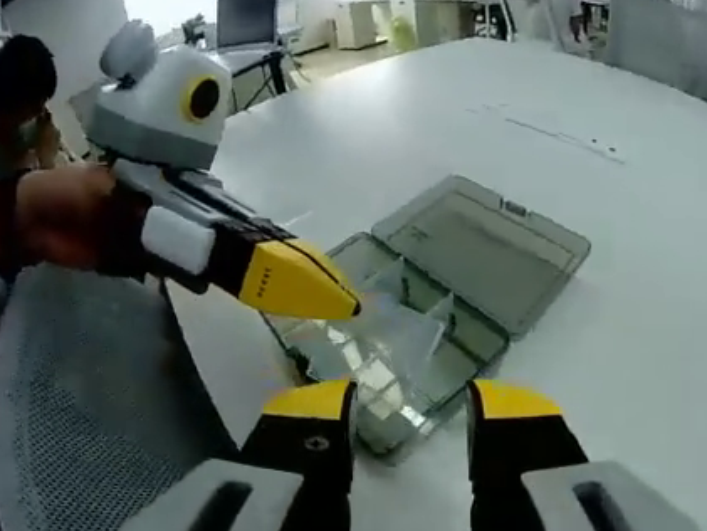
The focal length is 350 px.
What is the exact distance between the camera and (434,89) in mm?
675

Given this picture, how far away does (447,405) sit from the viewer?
198 millimetres

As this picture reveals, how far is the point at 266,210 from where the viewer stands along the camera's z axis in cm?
44.7

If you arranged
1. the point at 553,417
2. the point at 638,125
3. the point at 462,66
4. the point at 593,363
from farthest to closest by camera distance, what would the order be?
the point at 462,66, the point at 638,125, the point at 593,363, the point at 553,417

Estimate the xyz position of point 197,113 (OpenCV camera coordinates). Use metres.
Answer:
(-0.086, -0.077, 0.163)

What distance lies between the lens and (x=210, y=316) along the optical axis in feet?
1.101

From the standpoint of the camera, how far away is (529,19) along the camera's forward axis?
1.577m

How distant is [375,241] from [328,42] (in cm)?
497.3

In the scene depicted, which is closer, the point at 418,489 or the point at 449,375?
the point at 418,489

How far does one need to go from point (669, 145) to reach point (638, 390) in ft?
1.624

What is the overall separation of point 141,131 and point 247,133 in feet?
1.881

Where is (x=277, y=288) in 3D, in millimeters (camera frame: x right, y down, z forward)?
(-30, 9, 140)

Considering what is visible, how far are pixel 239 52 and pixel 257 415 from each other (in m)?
0.973

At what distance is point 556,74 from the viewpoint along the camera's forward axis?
2.242ft

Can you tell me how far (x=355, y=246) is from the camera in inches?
12.27

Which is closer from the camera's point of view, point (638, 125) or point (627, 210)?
point (627, 210)

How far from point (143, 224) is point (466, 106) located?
0.606 meters

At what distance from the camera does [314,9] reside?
3.805 metres

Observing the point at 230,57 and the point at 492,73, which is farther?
the point at 230,57

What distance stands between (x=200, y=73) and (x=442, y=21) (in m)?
4.291

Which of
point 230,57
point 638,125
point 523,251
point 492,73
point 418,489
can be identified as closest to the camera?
point 418,489

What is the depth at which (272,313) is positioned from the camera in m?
0.144

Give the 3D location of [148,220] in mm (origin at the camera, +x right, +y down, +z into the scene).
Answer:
(-85, -16, 128)
